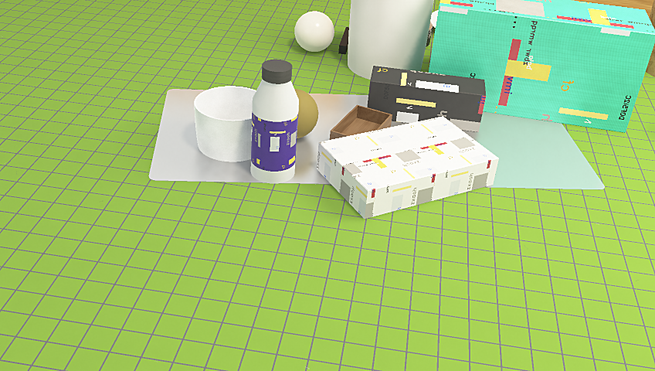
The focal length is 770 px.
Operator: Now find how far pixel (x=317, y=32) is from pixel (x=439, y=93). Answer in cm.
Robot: 23.5cm
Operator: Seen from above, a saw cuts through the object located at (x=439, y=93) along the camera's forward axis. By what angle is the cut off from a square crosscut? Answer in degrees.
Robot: 8 degrees
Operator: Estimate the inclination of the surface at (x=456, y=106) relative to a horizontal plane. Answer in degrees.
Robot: 90 degrees
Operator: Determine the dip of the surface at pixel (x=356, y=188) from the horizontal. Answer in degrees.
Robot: 90 degrees
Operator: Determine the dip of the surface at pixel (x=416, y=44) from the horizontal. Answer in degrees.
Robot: 88 degrees
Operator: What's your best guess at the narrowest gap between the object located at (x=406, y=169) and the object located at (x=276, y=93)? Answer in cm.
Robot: 2.4cm
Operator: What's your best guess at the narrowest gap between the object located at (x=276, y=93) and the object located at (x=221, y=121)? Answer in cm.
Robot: 0.7cm
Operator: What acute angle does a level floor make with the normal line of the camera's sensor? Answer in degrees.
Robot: 33 degrees
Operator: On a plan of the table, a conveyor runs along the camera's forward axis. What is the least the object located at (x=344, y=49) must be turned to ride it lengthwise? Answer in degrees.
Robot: 6 degrees
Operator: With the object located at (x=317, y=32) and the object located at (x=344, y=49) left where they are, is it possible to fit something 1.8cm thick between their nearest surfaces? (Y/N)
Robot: N
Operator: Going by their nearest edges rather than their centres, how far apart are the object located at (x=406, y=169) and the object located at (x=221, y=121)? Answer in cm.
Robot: 6.5cm
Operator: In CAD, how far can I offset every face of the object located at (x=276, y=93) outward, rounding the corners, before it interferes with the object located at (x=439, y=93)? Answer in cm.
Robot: 15.0cm
